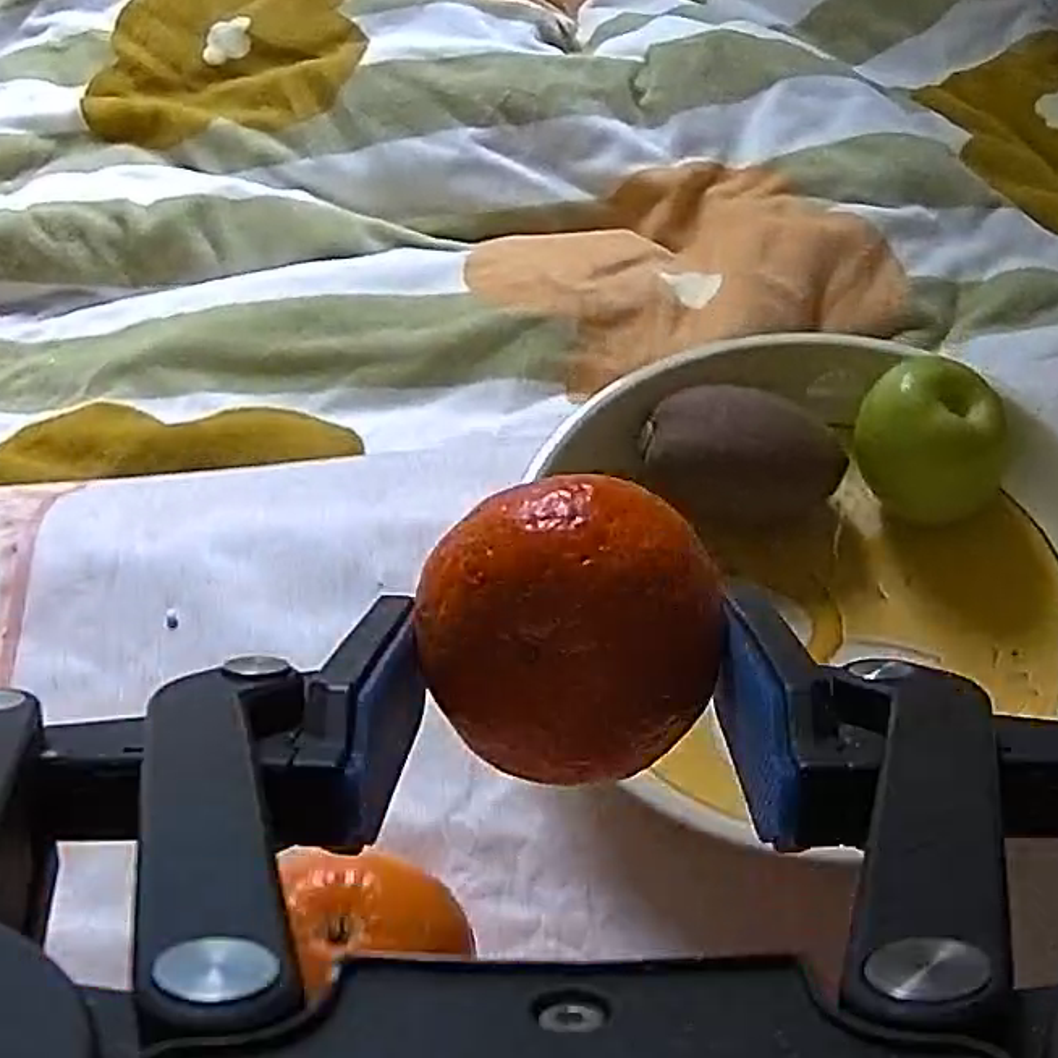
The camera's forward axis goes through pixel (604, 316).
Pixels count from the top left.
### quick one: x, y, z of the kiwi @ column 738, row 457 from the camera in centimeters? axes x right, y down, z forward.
(5.2, 3.3, 37.6)

